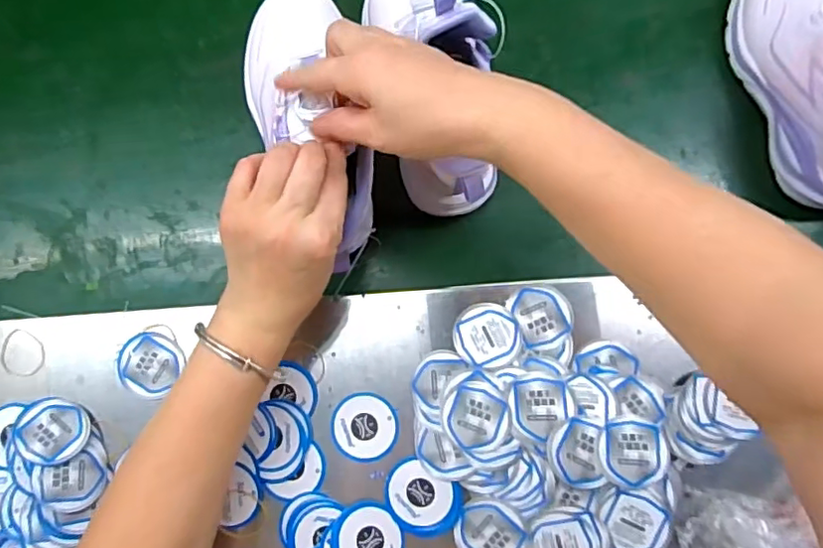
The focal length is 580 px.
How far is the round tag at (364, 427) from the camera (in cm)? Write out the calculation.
Edges: (364, 393), (364, 462)
Physical size ~ 5.1 cm
Size in pixels = 462 - 393 = 69 px
Depth = focal length * physical size / size in pixels = 580 * 5.1 / 69 = 42.9 cm
